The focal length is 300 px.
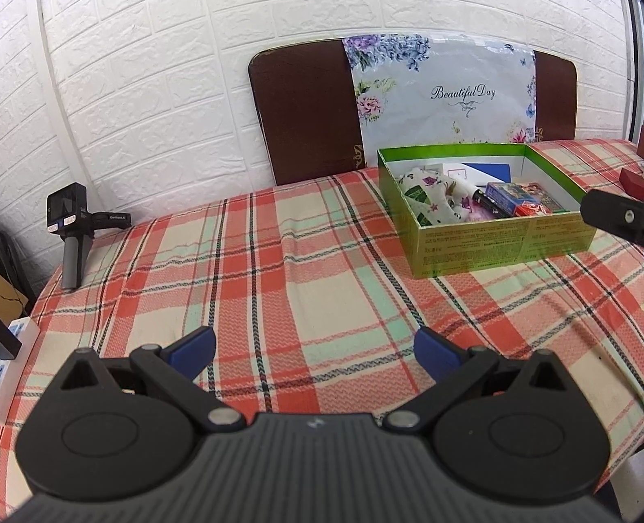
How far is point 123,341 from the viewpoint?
11.39 inches

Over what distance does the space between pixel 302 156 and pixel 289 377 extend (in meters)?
0.399

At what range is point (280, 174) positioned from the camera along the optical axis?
53.7 centimetres

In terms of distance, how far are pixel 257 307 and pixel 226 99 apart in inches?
14.37

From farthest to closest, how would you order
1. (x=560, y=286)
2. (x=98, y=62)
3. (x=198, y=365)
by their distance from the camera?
(x=98, y=62) > (x=560, y=286) > (x=198, y=365)

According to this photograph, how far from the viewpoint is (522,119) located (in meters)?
0.542

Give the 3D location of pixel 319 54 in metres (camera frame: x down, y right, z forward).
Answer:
(-0.342, -0.002, 0.419)

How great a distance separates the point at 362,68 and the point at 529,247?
38.2cm

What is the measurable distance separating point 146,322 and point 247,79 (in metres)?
0.407

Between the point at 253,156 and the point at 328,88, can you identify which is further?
the point at 253,156

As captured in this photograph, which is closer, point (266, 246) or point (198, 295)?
point (198, 295)

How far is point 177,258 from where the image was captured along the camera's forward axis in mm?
399

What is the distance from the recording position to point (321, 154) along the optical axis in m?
0.525

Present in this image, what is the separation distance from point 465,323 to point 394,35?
481 millimetres

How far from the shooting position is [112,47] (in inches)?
12.94

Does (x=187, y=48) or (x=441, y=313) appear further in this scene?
(x=187, y=48)

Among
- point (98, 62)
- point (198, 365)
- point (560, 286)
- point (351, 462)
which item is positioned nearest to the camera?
point (351, 462)

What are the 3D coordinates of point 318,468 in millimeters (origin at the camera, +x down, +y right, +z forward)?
(38, 0, 46)

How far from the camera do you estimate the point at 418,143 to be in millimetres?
541

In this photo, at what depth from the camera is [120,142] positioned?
438mm

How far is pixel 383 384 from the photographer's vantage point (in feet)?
0.738

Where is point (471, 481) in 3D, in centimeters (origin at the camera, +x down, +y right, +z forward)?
(3.9, 2.7, 3.9)

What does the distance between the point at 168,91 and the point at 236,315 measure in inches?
15.76
